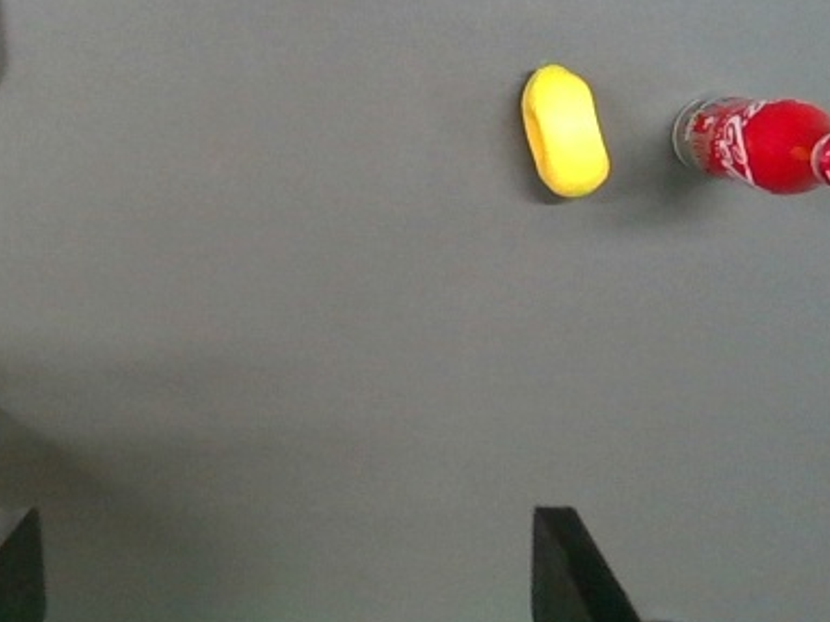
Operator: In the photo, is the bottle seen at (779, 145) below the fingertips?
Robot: No.
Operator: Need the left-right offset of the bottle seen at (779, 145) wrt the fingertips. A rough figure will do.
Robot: Approximately 24 cm right.
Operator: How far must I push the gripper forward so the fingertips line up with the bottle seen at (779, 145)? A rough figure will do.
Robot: It's 28 cm.
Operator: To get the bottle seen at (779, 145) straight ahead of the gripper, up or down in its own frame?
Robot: It's up in the gripper's frame.
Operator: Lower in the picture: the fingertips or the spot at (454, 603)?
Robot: In the picture, the spot at (454, 603) appears lower than the fingertips.
